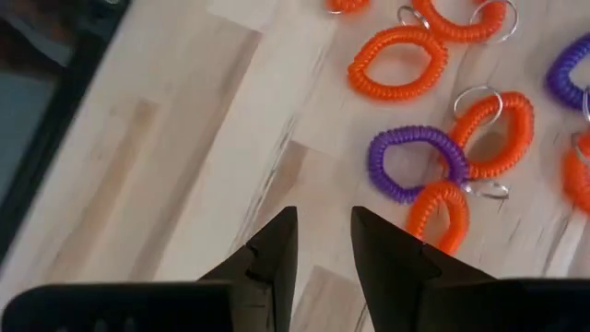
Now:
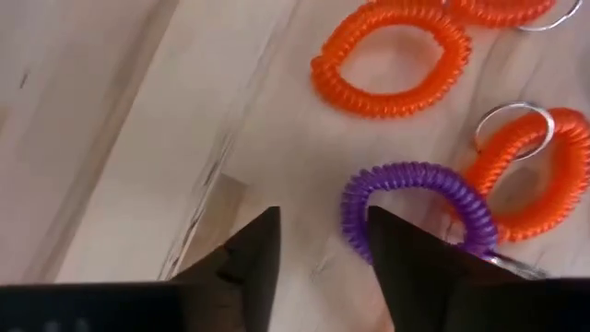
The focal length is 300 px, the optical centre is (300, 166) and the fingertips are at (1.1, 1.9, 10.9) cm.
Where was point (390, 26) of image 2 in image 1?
[396, 43]
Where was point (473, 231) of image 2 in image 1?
[455, 170]
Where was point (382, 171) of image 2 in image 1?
[393, 132]
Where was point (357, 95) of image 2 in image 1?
[377, 87]
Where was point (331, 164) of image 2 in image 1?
[360, 131]
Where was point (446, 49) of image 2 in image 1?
[432, 56]
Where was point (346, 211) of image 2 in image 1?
[371, 160]
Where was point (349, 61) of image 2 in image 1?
[371, 66]
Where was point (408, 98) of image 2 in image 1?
[410, 87]
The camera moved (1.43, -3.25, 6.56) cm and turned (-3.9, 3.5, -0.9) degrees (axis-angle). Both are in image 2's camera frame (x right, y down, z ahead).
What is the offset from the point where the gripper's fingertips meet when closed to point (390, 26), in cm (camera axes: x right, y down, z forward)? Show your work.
In image 1: (396, 43)
Lens distortion: small
With the camera's turn undone = (396, 43) rotated by (3.9, -3.5, 0.9) degrees = (381, 22)
Parallax in x = 381 - 390 = -9 px, too small to triangulate
Depth ≈ 11.6 cm
Right of the camera = (x - centre x) · depth / focal length = (390 - 300) · 11.6 / 300 = 3.5 cm
Down from the camera = (y - centre y) · depth / focal length = (26 - 166) · 11.6 / 300 = -5.4 cm
Offset = (right, down, depth) - fingertips = (3.5, -5.4, 11.6) - (1.1, 1.9, 10.9) = (2.4, -7.3, 0.7) cm
Between the fingers? no
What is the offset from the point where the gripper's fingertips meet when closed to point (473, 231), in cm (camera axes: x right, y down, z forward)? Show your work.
In image 1: (455, 170)
Lens distortion: small
With the camera's turn undone = (455, 170) rotated by (3.9, -3.5, 0.9) degrees = (433, 152)
Parallax in y = 152 - 231 = -79 px
Pixels from centre = 152 - 166 = -14 px
Depth = (focal length · move down - pixels from centre · move ahead) / parallax = (300 · (-3.25) - (-14) · 6.56) / (-79) = (-975 - (-91.84)) / (-79) = -883.16 / (-79) = 11.2 cm
Right of the camera = (x - centre x) · depth / focal length = (473 - 300) · 11.2 / 300 = 6.5 cm
Down from the camera = (y - centre y) · depth / focal length = (231 - 166) · 11.2 / 300 = 2.4 cm
Offset = (right, down, depth) - fingertips = (6.5, 2.4, 11.2) - (1.1, 1.9, 10.9) = (5.4, 0.5, 0.3) cm
Between the fingers? no
